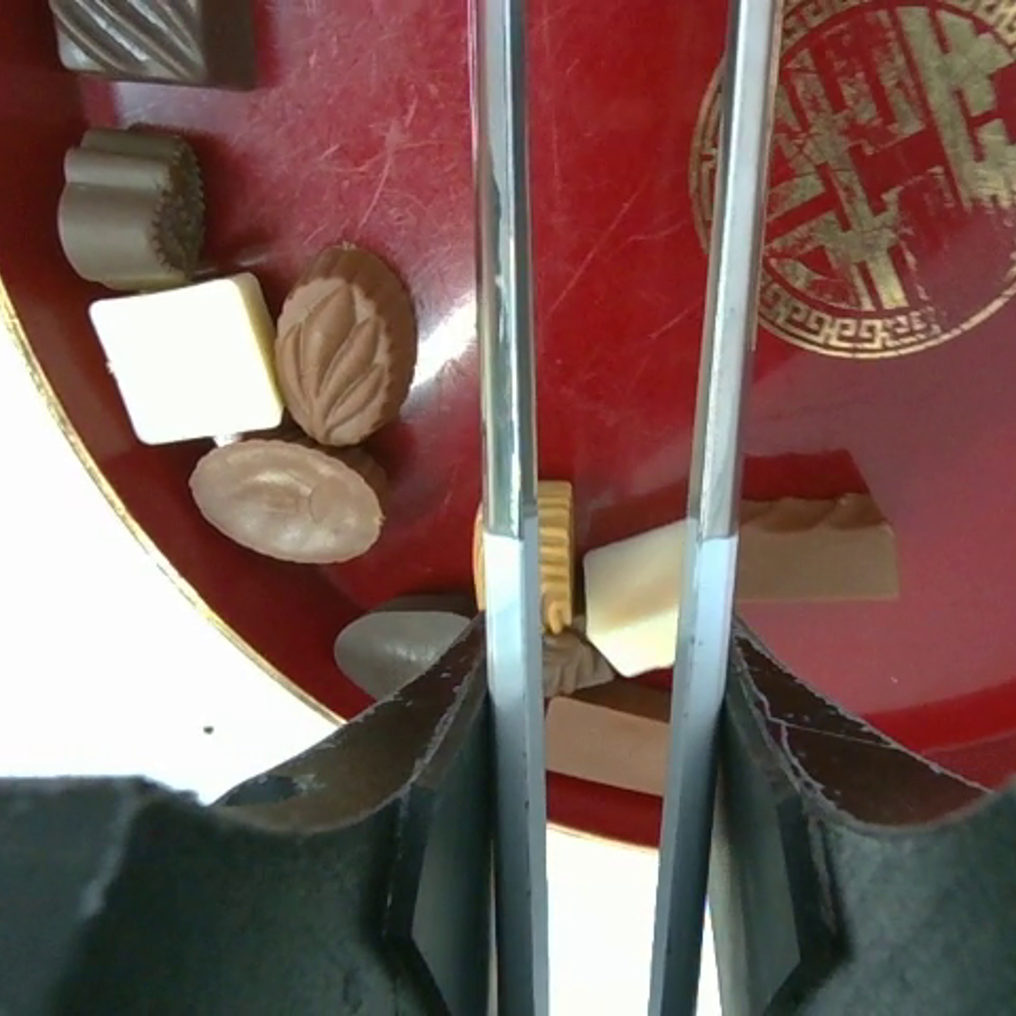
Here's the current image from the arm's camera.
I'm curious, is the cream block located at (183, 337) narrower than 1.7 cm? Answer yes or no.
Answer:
No.
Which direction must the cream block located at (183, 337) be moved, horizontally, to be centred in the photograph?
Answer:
Right.
